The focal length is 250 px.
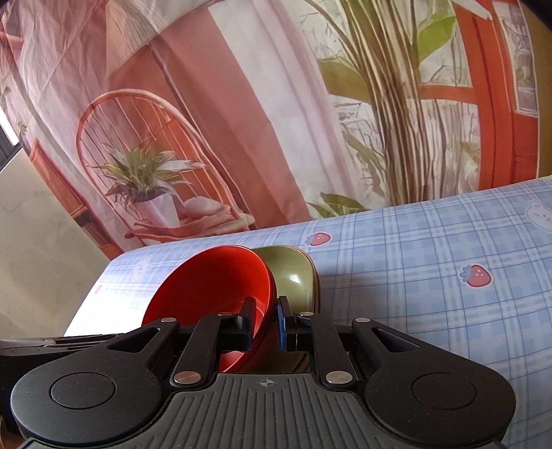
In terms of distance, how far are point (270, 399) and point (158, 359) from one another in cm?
3.7

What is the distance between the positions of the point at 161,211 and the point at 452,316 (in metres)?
0.55

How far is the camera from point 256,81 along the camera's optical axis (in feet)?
0.96

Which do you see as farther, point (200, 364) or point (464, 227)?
point (464, 227)

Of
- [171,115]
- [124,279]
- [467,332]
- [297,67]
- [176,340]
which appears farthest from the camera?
[124,279]

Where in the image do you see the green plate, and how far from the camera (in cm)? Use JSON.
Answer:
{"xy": [293, 273], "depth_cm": 23.1}

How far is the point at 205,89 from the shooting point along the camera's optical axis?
0.32 m

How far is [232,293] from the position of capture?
20.0cm

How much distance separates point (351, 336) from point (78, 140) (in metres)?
0.67

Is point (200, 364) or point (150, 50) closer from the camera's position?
point (200, 364)

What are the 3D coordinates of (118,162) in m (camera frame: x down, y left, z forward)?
(-0.170, 0.314, 0.475)

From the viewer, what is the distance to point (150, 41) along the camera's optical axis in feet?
0.87

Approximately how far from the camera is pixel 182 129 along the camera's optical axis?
377 mm

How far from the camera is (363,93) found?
261 mm

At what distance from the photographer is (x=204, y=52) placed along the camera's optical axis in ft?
0.89

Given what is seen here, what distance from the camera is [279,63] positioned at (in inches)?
10.46

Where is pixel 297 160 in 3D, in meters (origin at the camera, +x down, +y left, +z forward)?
(-0.121, -0.049, 0.370)

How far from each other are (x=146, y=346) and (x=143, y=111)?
42.3cm
